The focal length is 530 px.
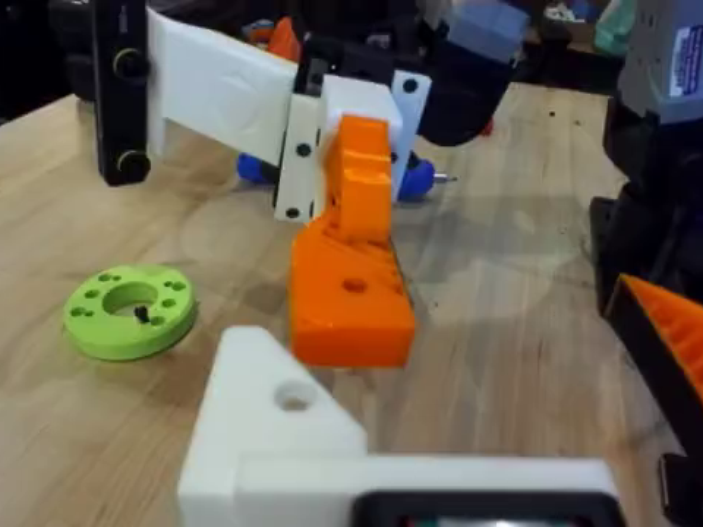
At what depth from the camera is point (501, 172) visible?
2.068ft

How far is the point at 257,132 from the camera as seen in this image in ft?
1.008

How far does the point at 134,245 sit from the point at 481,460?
1.430 ft

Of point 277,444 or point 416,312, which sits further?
point 416,312

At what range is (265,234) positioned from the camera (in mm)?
500

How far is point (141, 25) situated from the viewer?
305mm

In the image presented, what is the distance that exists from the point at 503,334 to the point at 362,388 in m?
0.123

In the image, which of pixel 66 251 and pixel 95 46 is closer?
pixel 95 46

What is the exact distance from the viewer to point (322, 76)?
25.5 cm

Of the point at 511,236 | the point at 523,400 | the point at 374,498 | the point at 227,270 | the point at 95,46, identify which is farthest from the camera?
the point at 511,236

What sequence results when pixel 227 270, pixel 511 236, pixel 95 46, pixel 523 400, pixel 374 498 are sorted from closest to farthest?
pixel 374 498 → pixel 95 46 → pixel 523 400 → pixel 227 270 → pixel 511 236

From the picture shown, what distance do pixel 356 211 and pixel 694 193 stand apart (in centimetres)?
32.0

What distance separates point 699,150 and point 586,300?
141 millimetres

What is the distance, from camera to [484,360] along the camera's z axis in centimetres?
38.3

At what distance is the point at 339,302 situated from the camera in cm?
17.0

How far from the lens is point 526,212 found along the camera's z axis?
55.7 centimetres

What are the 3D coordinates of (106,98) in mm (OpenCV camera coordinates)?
(-145, -97, 320)

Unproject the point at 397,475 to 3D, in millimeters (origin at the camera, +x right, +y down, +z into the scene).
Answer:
(10, 46, 115)

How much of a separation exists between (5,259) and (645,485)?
19.73 inches

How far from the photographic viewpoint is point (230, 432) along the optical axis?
0.121m

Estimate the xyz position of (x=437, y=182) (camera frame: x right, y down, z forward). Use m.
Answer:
(0.097, -0.091, 0.599)

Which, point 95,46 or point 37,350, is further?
point 37,350

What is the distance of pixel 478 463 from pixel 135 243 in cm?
43.6
